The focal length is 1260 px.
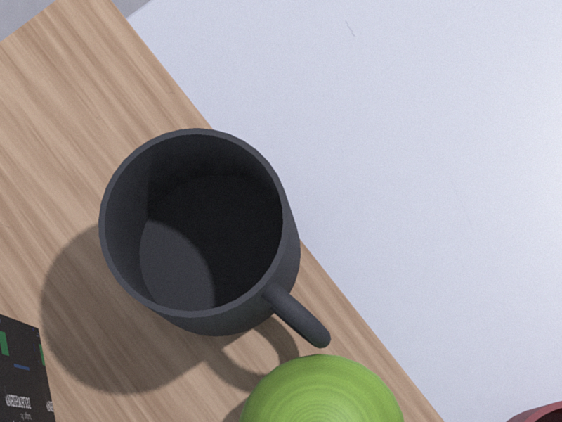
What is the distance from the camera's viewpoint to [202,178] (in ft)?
2.239

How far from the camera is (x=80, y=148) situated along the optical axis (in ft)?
2.280

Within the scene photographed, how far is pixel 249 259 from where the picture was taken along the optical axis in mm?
672

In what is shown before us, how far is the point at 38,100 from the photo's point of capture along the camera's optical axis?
27.64 inches

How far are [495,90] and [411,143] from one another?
54 millimetres

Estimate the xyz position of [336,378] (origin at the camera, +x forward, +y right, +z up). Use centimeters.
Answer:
(59.5, 2.6, -7.9)

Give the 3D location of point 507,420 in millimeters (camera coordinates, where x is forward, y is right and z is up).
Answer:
(646, 116, -108)

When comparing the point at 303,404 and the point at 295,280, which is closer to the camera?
the point at 303,404

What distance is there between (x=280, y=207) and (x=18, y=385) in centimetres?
16.7

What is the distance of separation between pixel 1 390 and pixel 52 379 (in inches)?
3.68

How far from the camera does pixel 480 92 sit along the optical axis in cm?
68.5

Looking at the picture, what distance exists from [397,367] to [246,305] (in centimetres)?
11.0

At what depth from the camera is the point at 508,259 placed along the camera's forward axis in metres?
0.667

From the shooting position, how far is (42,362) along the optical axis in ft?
2.190

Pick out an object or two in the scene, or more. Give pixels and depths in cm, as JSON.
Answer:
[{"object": "mug", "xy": [205, 235], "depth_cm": 67.6}]

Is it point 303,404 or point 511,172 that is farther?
point 511,172

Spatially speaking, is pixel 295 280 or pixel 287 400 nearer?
pixel 287 400

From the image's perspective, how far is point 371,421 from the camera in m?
0.587
